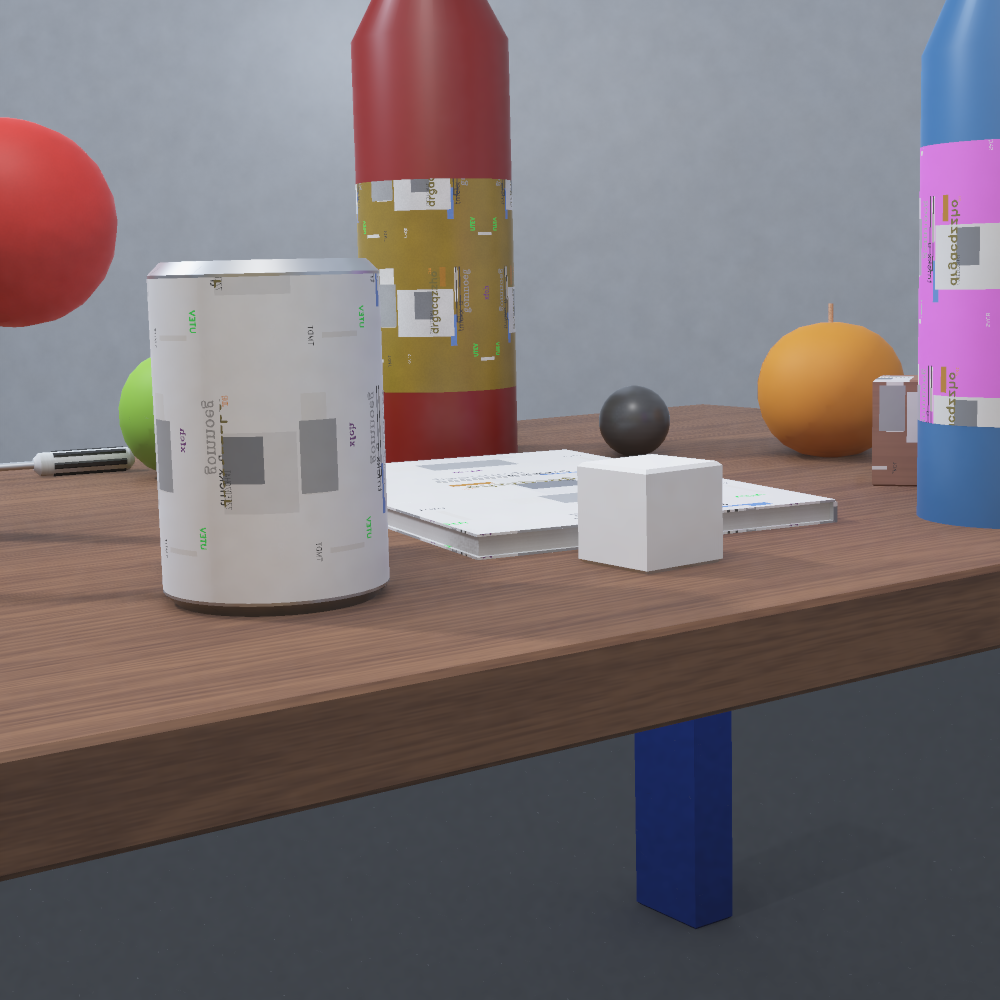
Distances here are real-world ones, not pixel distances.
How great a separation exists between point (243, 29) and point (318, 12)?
0.188 metres

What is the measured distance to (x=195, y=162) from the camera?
405.2 centimetres

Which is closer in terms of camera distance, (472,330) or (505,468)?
(505,468)

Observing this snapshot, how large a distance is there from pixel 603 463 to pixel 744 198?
3.503 metres

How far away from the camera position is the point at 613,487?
0.577 metres

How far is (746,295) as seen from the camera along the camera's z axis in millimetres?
4002

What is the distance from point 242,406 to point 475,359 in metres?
0.414

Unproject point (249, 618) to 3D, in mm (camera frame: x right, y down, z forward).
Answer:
(-78, 37, 513)

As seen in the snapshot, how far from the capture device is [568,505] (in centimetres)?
67.4

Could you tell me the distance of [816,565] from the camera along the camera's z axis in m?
0.579

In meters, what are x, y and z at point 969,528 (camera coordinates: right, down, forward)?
(0.185, 0.011, 0.651)

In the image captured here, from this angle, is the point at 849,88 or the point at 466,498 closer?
the point at 466,498

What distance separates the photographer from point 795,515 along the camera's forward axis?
66.8 cm

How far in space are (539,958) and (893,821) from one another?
2.352ft

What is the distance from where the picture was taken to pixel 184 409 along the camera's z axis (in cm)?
50.9

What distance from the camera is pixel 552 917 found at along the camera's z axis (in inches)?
84.42

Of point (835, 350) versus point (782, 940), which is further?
point (782, 940)
